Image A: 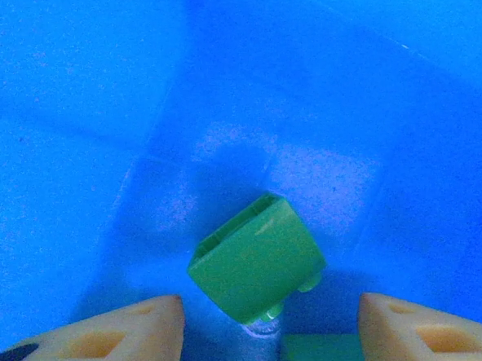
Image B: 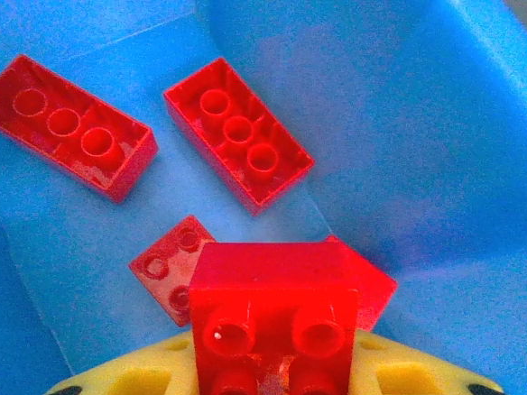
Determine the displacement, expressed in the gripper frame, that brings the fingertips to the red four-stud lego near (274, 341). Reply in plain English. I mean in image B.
0.000 m right, 0.022 m up and 0.019 m back, gripper frame.
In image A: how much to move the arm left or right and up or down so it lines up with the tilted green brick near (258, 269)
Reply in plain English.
Correction is 0.003 m left and 0.015 m up.
